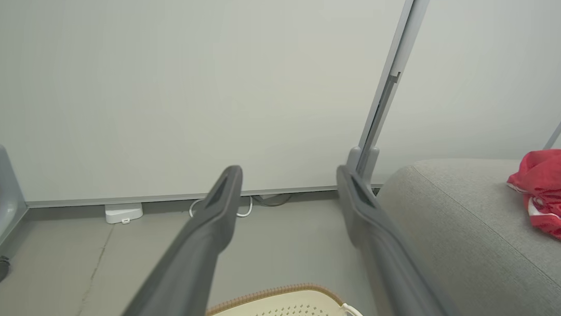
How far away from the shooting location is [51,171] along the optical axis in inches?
24.72

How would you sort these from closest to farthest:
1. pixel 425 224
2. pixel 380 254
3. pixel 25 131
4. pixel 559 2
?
1. pixel 380 254
2. pixel 425 224
3. pixel 25 131
4. pixel 559 2

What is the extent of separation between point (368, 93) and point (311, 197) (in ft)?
1.417

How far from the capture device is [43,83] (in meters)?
0.536

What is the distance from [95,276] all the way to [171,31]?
57.2 cm

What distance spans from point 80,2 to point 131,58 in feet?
0.417

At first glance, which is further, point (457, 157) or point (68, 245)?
point (457, 157)

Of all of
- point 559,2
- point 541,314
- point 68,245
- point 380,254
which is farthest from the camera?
point 559,2

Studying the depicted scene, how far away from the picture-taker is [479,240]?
1.280 feet

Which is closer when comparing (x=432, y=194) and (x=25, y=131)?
(x=432, y=194)

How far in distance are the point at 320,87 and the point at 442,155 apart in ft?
2.132

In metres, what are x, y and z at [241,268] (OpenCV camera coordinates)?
(-0.099, 0.285, 0.655)

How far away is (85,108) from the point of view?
58.2cm

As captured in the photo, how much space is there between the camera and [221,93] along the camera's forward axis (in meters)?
0.644

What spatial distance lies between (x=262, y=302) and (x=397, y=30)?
751mm

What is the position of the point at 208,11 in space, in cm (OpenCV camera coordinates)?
(-15.6, -31.7, 55.0)

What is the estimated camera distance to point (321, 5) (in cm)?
60.2

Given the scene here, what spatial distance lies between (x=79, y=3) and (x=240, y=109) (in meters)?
0.378

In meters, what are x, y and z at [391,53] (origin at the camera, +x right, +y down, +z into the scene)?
(0.327, -0.307, 0.713)

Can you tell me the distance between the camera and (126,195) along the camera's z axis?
0.712 m

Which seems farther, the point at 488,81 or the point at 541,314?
the point at 488,81

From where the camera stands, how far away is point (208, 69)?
609mm

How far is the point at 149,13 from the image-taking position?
0.525 m
